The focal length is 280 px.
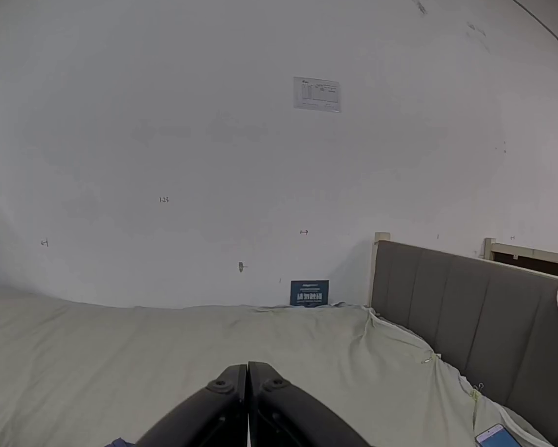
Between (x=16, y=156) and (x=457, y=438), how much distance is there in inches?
77.16

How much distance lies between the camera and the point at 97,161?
41.85 inches

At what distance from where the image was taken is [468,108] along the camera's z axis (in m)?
1.332

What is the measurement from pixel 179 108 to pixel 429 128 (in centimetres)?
124.1

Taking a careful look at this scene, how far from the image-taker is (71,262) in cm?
104.9

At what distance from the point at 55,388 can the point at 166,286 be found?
2.368ft

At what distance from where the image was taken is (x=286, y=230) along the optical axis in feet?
3.944

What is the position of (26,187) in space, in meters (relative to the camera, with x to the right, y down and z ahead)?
(-1.254, -0.211, 0.999)

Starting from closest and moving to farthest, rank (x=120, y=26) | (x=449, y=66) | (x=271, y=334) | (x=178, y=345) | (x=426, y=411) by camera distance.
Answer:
(x=426, y=411) → (x=178, y=345) → (x=271, y=334) → (x=120, y=26) → (x=449, y=66)

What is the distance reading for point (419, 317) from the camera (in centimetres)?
78.4

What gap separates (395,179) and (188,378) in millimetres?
1203

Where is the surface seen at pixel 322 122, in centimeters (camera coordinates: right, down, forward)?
(20.3, -46.0, 121.6)

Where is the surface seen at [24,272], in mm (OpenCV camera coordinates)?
(-1294, 228, 1001)

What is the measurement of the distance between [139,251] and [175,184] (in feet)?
1.105

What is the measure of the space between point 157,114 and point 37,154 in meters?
0.674

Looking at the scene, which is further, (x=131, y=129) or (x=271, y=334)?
(x=131, y=129)

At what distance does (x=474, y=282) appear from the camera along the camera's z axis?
1.905ft

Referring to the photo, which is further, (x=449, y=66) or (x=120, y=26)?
(x=449, y=66)

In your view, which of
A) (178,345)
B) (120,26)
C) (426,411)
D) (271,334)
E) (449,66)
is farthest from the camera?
(449,66)

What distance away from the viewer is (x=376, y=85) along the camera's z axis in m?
1.251

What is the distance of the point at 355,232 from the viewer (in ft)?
4.096

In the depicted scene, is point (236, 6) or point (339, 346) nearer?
point (339, 346)

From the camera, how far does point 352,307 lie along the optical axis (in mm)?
1107
